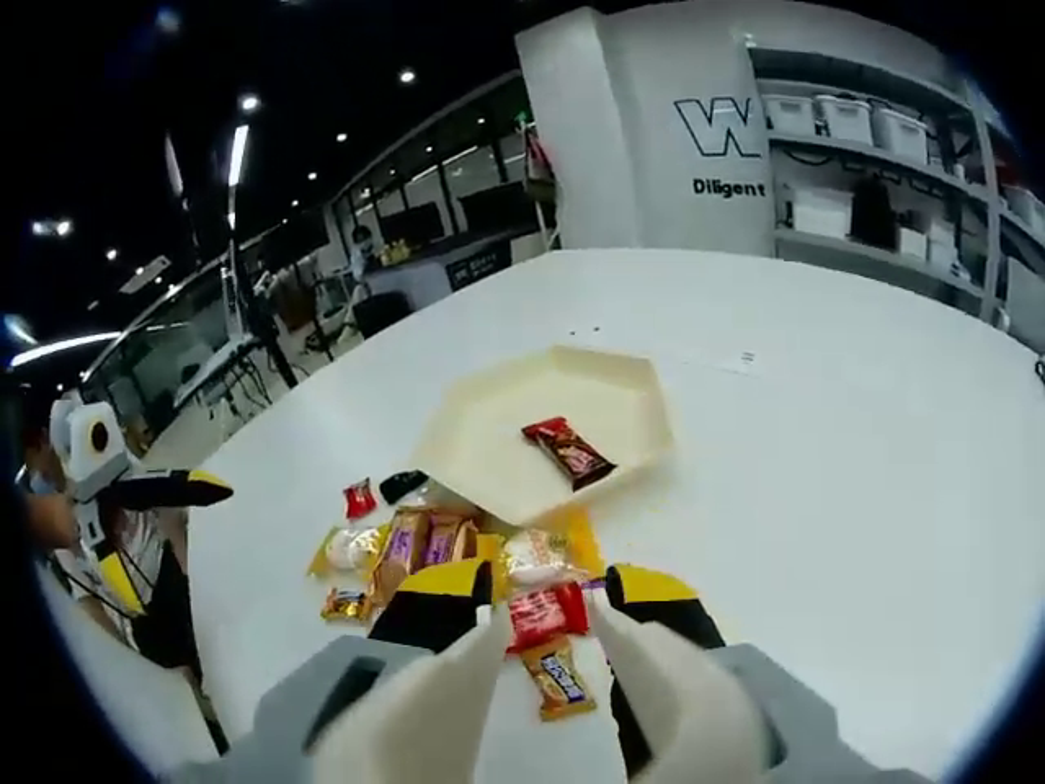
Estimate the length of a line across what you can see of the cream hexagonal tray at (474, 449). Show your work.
Actual size ~ 19.8 cm
Opposite edges: (431, 475), (660, 391)
Apparent size = sqrt((660 - 431)**2 + (475 - 391)**2) = 244 px
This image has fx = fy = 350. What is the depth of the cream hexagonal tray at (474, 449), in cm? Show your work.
Depth = focal length * actual size / apparent size = 350 * 19.8 / 244 = 28.4 cm
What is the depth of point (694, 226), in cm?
206.5
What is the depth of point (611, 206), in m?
2.11
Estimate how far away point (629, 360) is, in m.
0.31
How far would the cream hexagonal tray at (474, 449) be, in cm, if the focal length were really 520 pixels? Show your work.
Depth = focal length * actual size / apparent size = 520 * 19.8 / 244 = 42.2 cm
